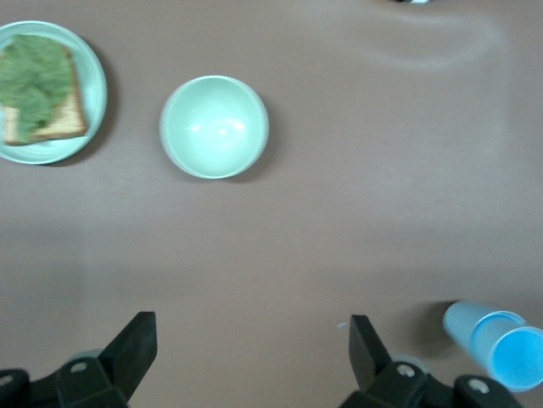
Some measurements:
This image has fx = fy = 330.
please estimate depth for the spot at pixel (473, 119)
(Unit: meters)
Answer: roughly 0.486 meters
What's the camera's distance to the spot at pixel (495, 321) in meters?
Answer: roughly 0.399 meters
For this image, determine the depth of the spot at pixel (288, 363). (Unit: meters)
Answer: roughly 0.490 meters
